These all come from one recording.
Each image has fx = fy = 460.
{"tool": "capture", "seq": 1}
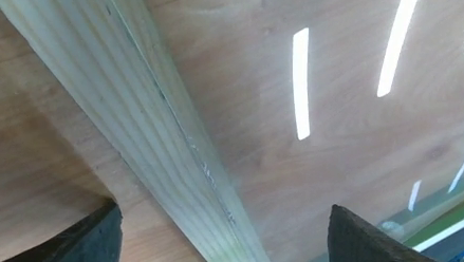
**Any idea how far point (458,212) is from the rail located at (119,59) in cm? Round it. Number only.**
24

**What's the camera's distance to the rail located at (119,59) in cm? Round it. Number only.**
11

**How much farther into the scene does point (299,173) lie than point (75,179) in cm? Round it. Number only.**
5

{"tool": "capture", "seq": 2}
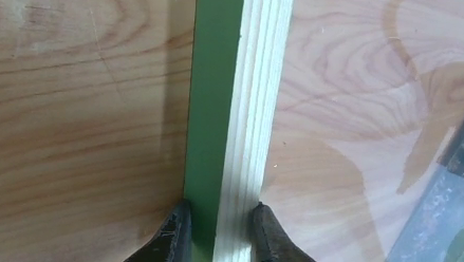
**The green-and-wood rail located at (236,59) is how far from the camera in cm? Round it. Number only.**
12

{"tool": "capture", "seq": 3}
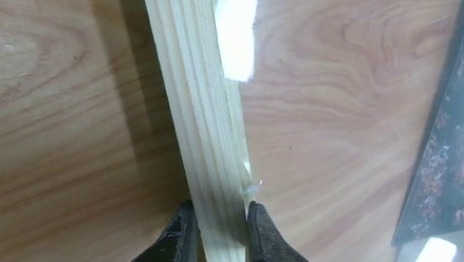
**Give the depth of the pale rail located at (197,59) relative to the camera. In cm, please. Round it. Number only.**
13

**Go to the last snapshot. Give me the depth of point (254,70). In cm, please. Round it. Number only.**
16

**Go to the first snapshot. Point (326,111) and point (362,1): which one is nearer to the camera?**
point (362,1)

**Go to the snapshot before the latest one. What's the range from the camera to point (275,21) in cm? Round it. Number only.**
13

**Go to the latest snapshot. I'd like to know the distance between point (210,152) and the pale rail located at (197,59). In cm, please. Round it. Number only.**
3

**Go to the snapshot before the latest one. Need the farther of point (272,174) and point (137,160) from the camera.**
point (272,174)

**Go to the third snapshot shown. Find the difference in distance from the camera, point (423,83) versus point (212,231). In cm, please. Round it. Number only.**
15

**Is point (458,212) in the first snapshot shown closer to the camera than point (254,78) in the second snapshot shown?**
Nope.

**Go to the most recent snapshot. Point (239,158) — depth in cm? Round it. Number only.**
15

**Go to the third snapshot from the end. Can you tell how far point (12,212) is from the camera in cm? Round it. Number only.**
13

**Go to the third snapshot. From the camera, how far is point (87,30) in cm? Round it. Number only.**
11

